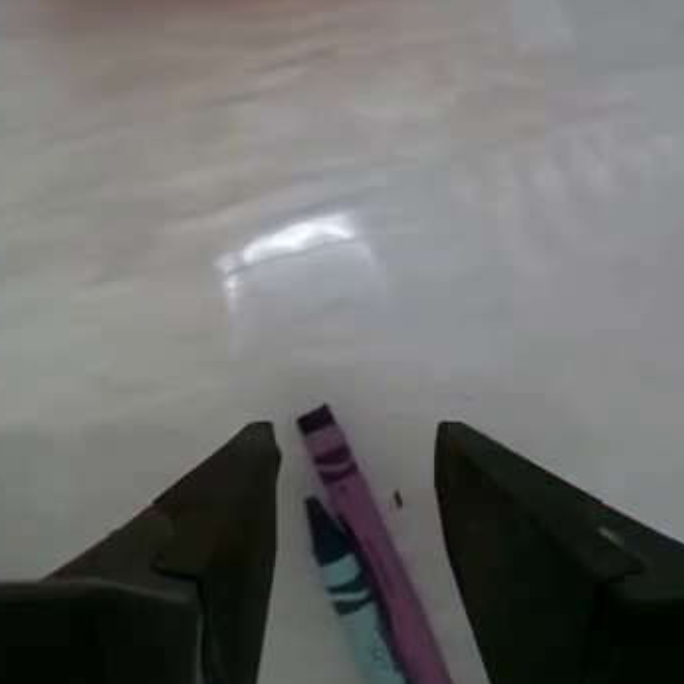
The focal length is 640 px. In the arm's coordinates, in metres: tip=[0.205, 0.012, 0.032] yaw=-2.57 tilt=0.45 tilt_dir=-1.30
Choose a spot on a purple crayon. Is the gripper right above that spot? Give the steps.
Purple crayon: at (342, 476)
Going straight down, the gripper lands at: (329, 445)
Gap right in the picture: about 0.003 m
Gap up in the picture: about -0.007 m
Picture right, in the arm's axes = (cos(yaw), sin(yaw)) = (cos(-2.57), sin(-2.57)) = (-0.841, -0.541)
Picture up, in the arm's axes = (-sin(yaw), cos(yaw)) = (0.541, -0.841)
Move = gap right * picture right + gap up * picture up = 0.003 * (-0.841, -0.541) + (-0.007) * (0.541, -0.841) = (-0.006, 0.004) m
Goal = tip + move = (0.205, 0.012) + (-0.006, 0.004) = (0.199, 0.016) m
Distance to move = sqrt((-0.006)^2 + 0.004^2) = 0.007 m
Lined up (within 0.02 m)? 0.007 < 0.02, so yes
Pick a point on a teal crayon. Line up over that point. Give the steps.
Teal crayon: at (351, 593)
Going straight down, the gripper lands at: (329, 445)
Gap right in the picture: about 0.004 m
Gap up in the picture: about -0.030 m
Picture right, in the arm's axes = (cos(yaw), sin(yaw)) = (cos(-2.57), sin(-2.57)) = (-0.841, -0.541)
Picture up, in the arm's axes = (-sin(yaw), cos(yaw)) = (0.541, -0.841)
Move = gap right * picture right + gap up * picture up = 0.004 * (-0.841, -0.541) + (-0.030) * (0.541, -0.841) = (-0.020, 0.023) m
Goal = tip + move = (0.205, 0.012) + (-0.020, 0.023) = (0.185, 0.035) m
Distance to move = sqrt((-0.020)^2 + 0.023^2) = 0.030 m
Lined up to begin with (within 0.02 m)? 0.030 >= 0.02, so no
